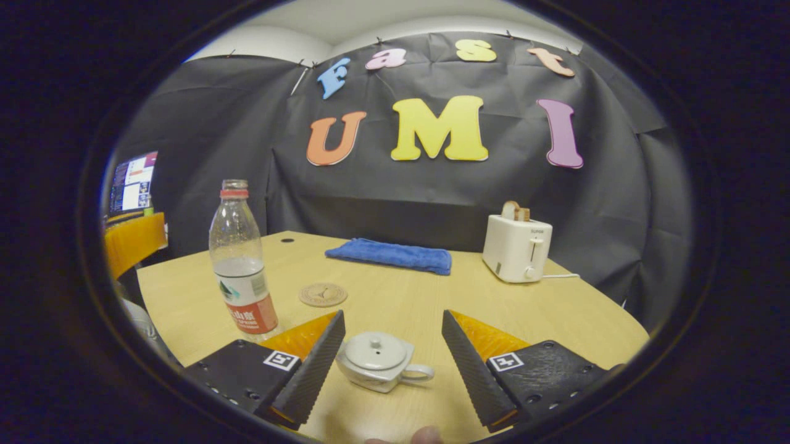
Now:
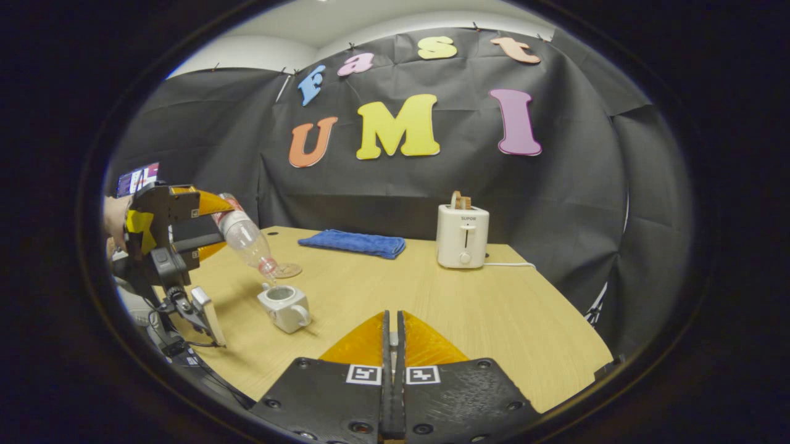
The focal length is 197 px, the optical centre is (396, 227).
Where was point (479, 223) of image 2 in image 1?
[545, 236]
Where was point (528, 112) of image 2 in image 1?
[572, 125]
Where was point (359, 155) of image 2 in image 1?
[394, 155]
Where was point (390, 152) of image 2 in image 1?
[432, 154]
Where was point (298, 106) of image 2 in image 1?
[317, 100]
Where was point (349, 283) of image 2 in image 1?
[419, 310]
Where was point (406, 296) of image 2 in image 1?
[492, 319]
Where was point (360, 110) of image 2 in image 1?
[396, 105]
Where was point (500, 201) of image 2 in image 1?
[543, 212]
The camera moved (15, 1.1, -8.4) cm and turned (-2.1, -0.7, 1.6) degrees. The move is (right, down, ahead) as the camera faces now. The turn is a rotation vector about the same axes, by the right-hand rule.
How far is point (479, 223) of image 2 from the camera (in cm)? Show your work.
In image 1: (545, 236)
Lens distortion: too large to triangulate
Depth: about 44.1 cm
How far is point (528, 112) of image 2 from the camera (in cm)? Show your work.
In image 1: (572, 125)
Lens distortion: too large to triangulate
Depth: about 43.0 cm
